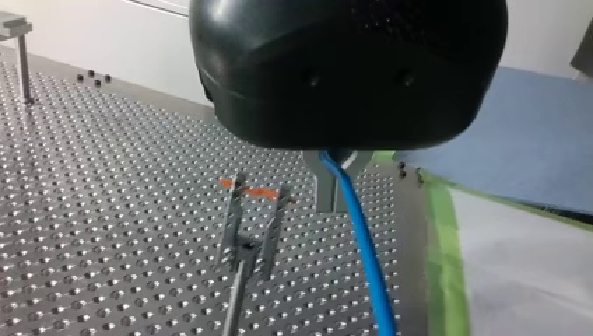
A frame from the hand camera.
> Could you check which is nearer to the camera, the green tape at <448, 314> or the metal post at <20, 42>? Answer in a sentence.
Measured from the camera, the closer of the green tape at <448, 314> and the metal post at <20, 42> is the green tape.
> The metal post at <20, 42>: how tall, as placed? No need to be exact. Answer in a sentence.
As it sits, the metal post at <20, 42> is 0.08 m tall.
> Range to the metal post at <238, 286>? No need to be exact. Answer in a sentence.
Along the camera's viewing axis, the metal post at <238, 286> is 0.25 m out.
